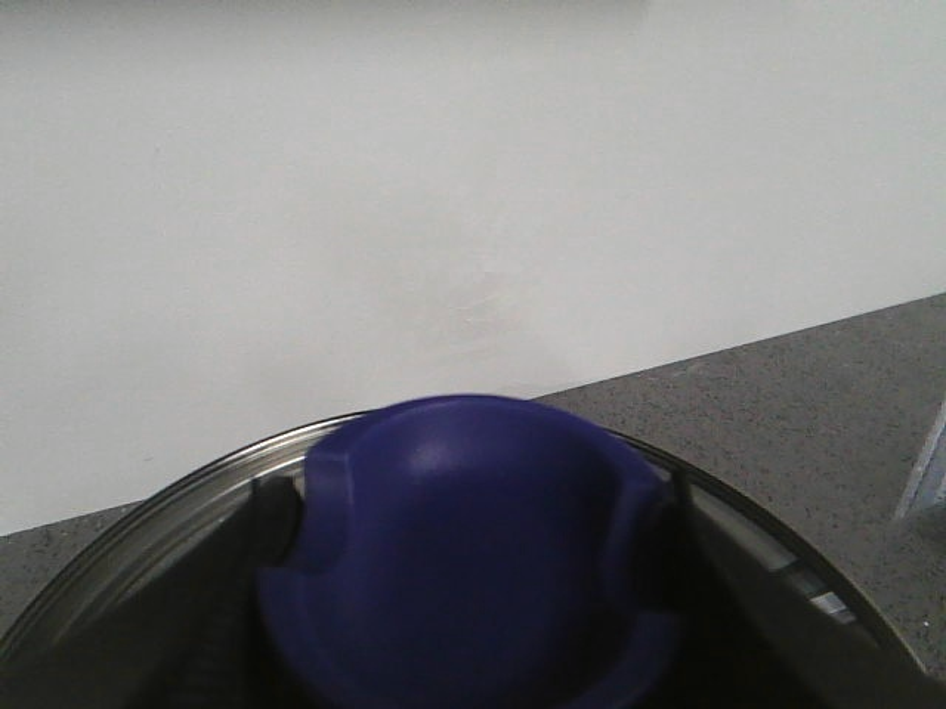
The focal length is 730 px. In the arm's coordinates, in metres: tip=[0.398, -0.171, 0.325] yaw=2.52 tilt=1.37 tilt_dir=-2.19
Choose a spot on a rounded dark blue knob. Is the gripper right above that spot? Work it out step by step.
Rounded dark blue knob: pixel (467, 567)
Going straight down, the gripper lands at: (471, 532)
Gap right in the image ≈ 0.000 m
Gap up in the image ≈ -0.006 m
Image right, in the arm's axes = (cos(yaw), sin(yaw)) = (cos(2.52), sin(2.52)) = (-0.813, 0.582)
Image up, in the arm's axes = (-sin(yaw), cos(yaw)) = (-0.582, -0.813)
Move = gap right × image right + gap up × image up = 0.000 × (-0.813, 0.582) + (-0.006) × (-0.582, -0.813) = (0.003, 0.005) m
Goal = tip + move = (0.398, -0.171) + (0.003, 0.005) = (0.401, -0.166) m
Length of the move = √(0.003² + 0.005²) = 0.006 m
Lined up (within 0.02 m)? 0.006 < 0.02, so yes
